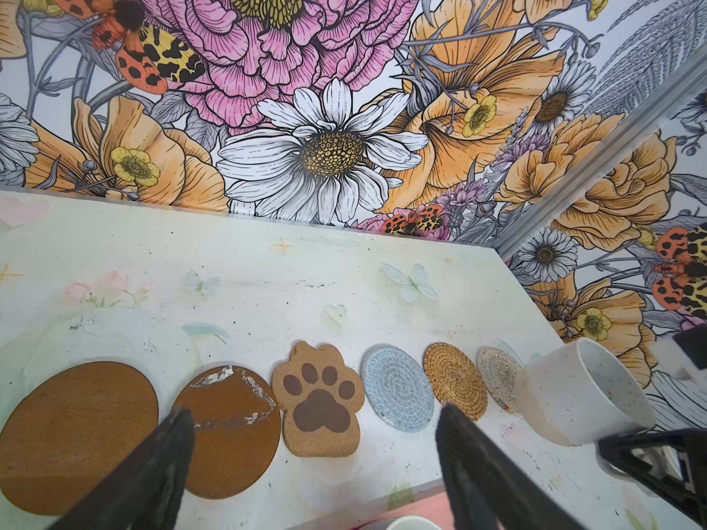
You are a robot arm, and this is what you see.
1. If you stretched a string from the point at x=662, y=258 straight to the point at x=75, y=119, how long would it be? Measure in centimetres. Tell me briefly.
Estimated: 96.0 cm.
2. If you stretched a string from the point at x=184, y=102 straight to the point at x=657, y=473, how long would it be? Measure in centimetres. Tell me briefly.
Estimated: 61.9 cm.
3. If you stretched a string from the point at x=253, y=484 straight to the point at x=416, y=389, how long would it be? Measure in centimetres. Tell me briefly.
Estimated: 23.5 cm.
